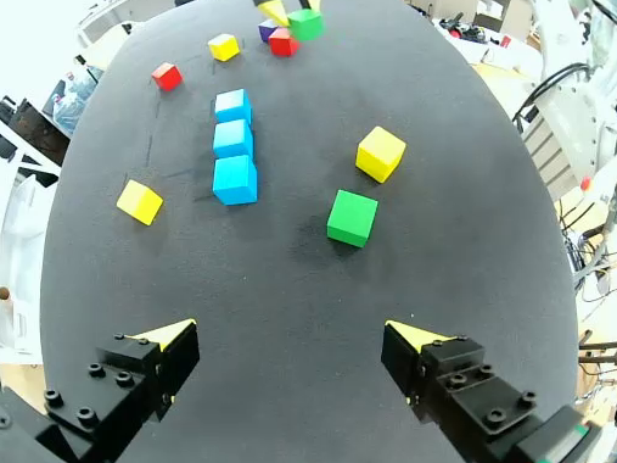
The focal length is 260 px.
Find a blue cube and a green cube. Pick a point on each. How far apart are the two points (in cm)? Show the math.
Blue cube: at (235, 179), depth ≈ 19.8 cm
Green cube: at (352, 216), depth ≈ 17.6 cm
Offset in the image plane ≈ 9.2 cm
Depth offset = 19.8 - 17.6 = 2.2 cm
Distance = sqrt(offset in the image plane^2 + depth offset^2) = sqrt(9.2^2 + 2.2^2) = 9.5 cm
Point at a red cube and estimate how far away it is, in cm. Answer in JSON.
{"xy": [168, 76], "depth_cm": 28.3}
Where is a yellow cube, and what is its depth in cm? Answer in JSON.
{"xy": [381, 151], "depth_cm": 18.8}
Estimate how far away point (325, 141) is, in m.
0.233
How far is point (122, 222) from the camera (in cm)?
23.8
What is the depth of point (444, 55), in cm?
26.5
